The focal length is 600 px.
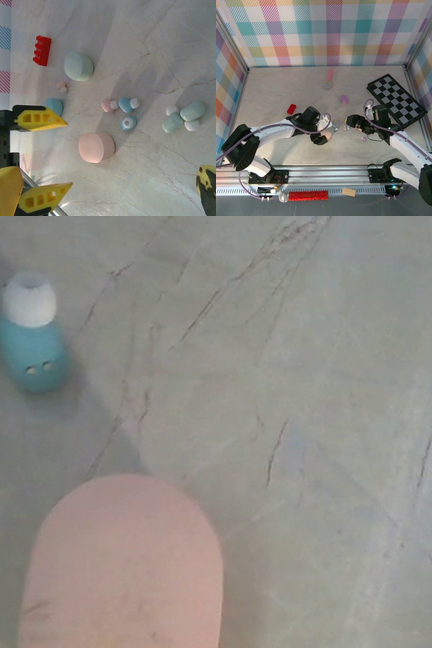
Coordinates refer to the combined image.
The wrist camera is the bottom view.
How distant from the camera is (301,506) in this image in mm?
153

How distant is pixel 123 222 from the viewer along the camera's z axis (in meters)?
0.16

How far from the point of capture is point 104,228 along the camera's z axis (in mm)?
159

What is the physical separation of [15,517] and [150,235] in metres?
0.08

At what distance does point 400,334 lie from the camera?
0.17 metres

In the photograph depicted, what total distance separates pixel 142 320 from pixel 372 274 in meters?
0.06

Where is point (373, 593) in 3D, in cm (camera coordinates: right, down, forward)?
(3.8, 4.0, 15.1)

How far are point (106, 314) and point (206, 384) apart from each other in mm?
32

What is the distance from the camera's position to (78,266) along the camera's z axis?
0.16 m

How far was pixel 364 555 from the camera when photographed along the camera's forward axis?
15.3cm

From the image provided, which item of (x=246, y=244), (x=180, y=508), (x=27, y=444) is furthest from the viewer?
(x=246, y=244)

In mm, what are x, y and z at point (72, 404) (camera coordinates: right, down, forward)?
(-36, -7, 148)

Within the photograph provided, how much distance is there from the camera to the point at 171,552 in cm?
12.0

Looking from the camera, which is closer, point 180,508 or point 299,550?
point 180,508

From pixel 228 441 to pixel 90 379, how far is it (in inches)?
1.49

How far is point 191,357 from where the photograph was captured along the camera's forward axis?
15.6 centimetres

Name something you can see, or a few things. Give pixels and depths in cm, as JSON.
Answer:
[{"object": "earbuds", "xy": [32, 334], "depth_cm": 13.3}, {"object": "pink case", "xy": [121, 624], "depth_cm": 11.4}]

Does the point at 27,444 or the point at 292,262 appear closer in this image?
the point at 27,444
